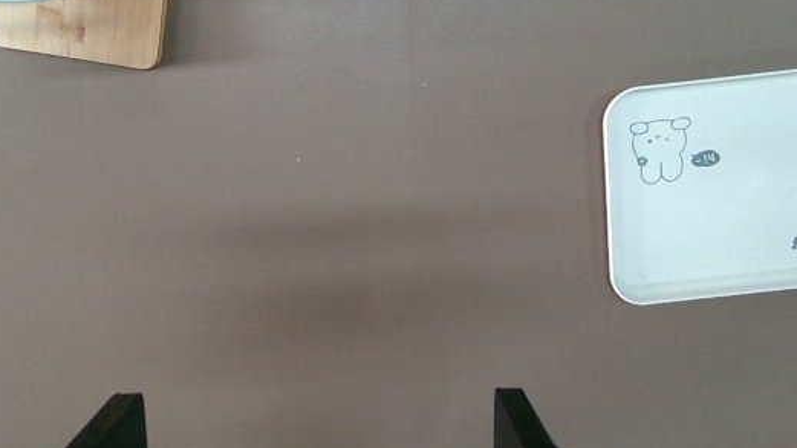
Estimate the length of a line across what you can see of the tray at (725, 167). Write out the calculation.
Actual size ≈ 21.9 cm
Opposite edges: (718, 78), (740, 293)
Size in the image = √((740 − 718)² + (293 − 78)²) = 216 px
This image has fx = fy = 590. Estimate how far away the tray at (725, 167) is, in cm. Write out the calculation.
Depth = focal length × actual size / size in the image = 590 × 21.9 / 216 = 59.8 cm
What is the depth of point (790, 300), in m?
0.602
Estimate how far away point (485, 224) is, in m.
0.589
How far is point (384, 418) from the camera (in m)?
0.621
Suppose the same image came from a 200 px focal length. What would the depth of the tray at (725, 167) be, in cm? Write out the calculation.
Depth = focal length × actual size / size in the image = 200 × 21.9 / 216 = 20.3 cm
